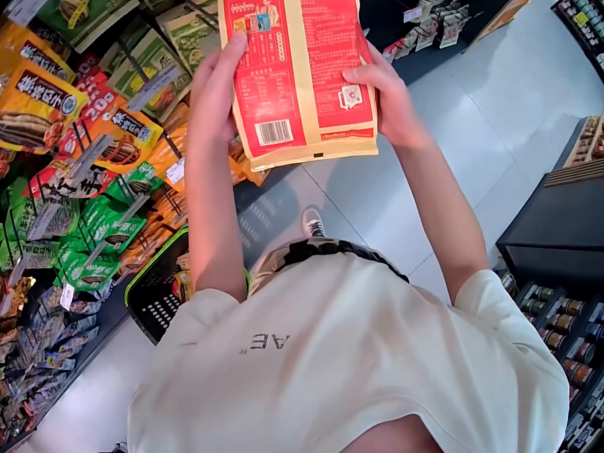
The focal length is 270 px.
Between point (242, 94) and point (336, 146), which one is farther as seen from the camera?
point (336, 146)

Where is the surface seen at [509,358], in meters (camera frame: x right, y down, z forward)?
(0.183, 0.118, 0.167)

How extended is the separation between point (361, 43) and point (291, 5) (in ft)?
0.271

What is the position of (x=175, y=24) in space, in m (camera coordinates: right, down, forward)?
(-0.257, -0.400, 0.387)

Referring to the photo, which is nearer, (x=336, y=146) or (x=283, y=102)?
(x=283, y=102)

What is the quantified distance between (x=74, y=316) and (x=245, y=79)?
1.580 m

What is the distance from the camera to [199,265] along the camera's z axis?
321 millimetres

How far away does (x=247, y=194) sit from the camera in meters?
1.311

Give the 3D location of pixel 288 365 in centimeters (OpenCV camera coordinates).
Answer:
(-1.1, 10.5, 18.7)

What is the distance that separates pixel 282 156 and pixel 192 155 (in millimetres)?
98

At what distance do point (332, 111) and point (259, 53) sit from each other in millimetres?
93

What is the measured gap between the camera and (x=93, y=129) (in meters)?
0.418

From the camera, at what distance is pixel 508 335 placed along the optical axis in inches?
7.63

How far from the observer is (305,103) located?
0.244 m

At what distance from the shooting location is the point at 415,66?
1.266 m

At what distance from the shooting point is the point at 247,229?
1370 mm

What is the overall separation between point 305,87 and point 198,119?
0.357 ft

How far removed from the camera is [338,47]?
0.219 metres

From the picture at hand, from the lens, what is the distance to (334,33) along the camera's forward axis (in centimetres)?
21.4

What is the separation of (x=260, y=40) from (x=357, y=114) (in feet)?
0.403
